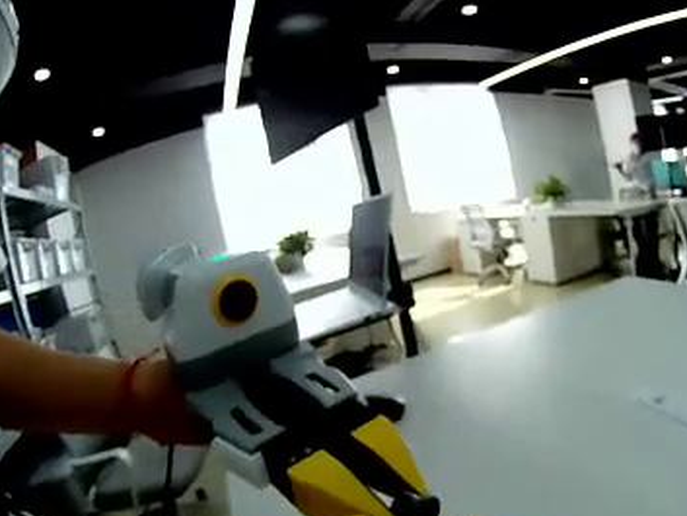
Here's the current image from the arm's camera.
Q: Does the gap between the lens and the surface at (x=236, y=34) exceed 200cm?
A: Yes.
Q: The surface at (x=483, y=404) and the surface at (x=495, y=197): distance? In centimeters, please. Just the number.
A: 509.9
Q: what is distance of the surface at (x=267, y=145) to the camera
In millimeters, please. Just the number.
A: 1255
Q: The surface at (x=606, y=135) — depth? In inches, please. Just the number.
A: 204.8
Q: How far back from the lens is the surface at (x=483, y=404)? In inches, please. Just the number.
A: 23.2
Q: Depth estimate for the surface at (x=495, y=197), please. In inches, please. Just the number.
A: 206.5
